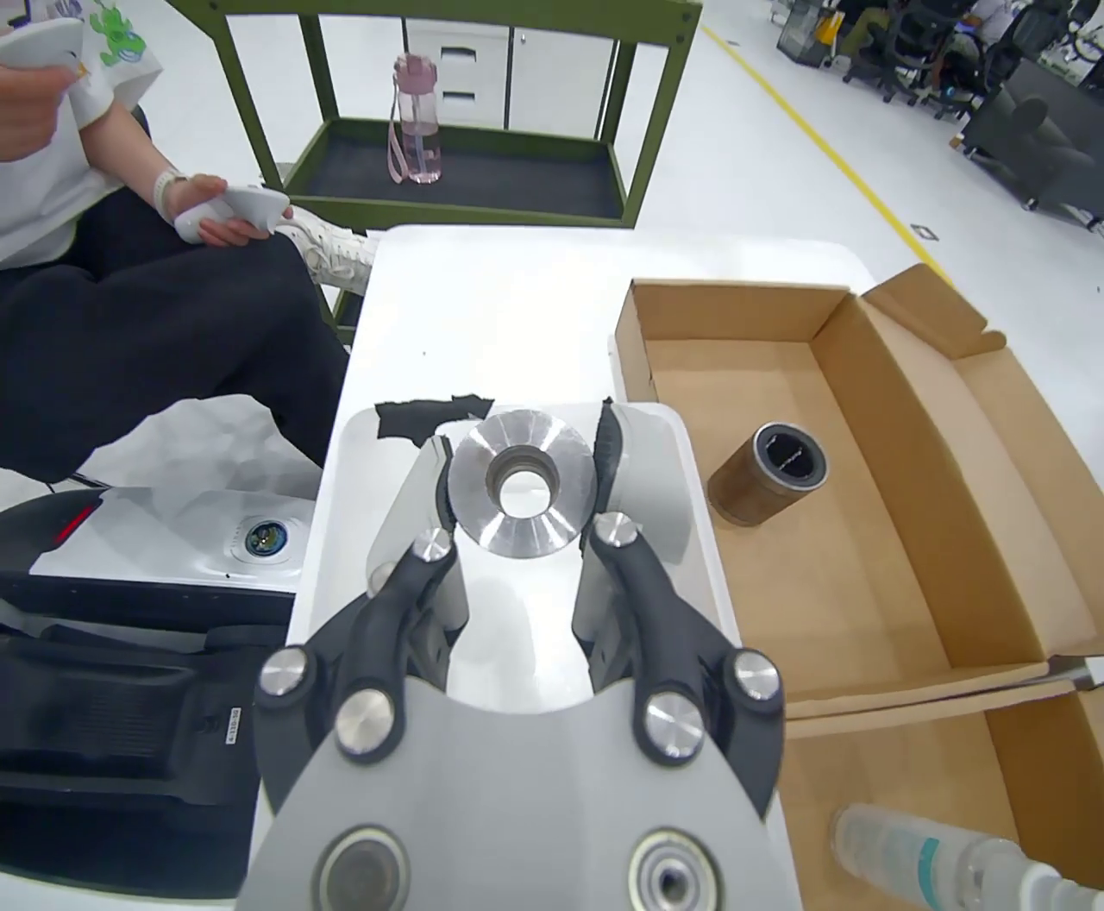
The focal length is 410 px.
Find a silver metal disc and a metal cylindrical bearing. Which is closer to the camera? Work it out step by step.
Silver metal disc: pixel (569, 473), depth ≈ 11.3 cm
Metal cylindrical bearing: pixel (753, 482), depth ≈ 26.8 cm
Comparison: 11.3 < 26.8
Closer: silver metal disc
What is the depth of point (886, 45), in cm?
250.2
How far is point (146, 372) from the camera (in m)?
0.348
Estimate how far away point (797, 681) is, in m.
0.255
